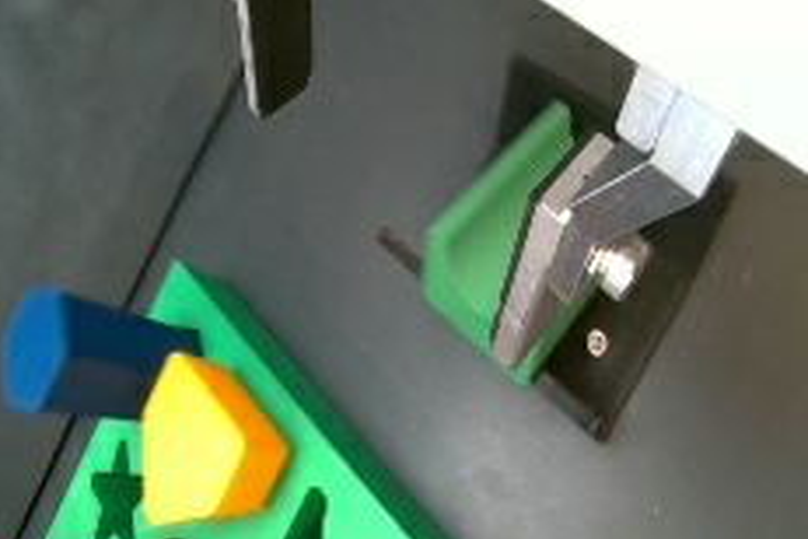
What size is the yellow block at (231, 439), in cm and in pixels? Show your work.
Actual size ≈ 7.3 cm
Opposite edges: (145, 439), (285, 439)
Size in pixels = 285 - 145 = 140 px
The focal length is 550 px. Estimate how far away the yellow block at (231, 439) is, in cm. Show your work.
Depth = focal length · actual size / size in pixels = 550 · 7.3 / 140 = 28.7 cm
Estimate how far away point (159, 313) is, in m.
0.371
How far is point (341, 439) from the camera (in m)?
0.314
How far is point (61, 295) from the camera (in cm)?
26.6
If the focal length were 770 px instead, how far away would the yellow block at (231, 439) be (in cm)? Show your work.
Depth = focal length · actual size / size in pixels = 770 · 7.3 / 140 = 40.1 cm
